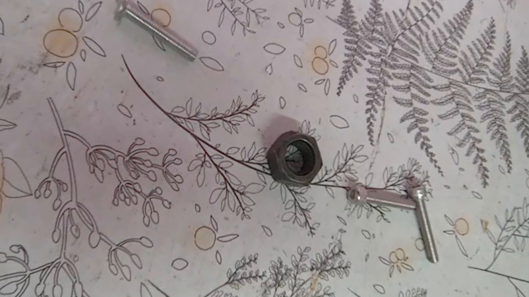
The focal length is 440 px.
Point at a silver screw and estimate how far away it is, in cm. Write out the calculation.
Pixel: (124, 6)
Opposite edges: (116, 3), (190, 44)
Apparent size = sqrt((190 - 116)^2 + (44 - 3)^2) = 85 px
Physical size ≈ 3.5 cm
Depth = focal length * physical size / apparent size = 440 * 3.5 / 85 = 18.1 cm
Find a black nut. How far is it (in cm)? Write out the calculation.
Pixel: (296, 151)
Opposite edges: (267, 152), (322, 163)
Apparent size = sqrt((322 - 267)^2 + (163 - 152)^2) = 56 px
Physical size ≈ 2.5 cm
Depth = focal length * physical size / apparent size = 440 * 2.5 / 56 = 19.6 cm
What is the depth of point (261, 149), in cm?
19.7
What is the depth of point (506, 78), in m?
0.25
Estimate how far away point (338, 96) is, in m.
0.21
